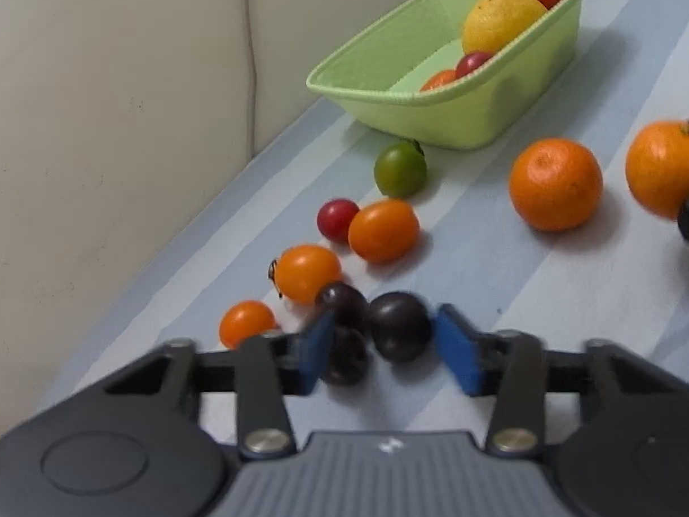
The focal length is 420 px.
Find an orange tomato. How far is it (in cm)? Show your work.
Pixel: (384, 229)
Edge pixels: (350, 246), (416, 216)
Apparent size = sqrt((416 - 350)**2 + (246 - 216)**2) = 72 px
Physical size ~ 3.6 cm
Distance = focal length * physical size / apparent size = 420 * 3.6 / 72 = 21.0 cm
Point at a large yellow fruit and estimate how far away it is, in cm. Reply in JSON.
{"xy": [500, 16], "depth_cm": 23.7}
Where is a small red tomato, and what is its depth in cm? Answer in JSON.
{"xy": [334, 217], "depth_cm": 23.1}
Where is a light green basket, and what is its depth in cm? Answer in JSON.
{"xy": [375, 77], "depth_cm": 34.7}
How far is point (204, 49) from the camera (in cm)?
35.2
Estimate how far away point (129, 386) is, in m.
0.07
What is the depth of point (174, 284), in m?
0.31
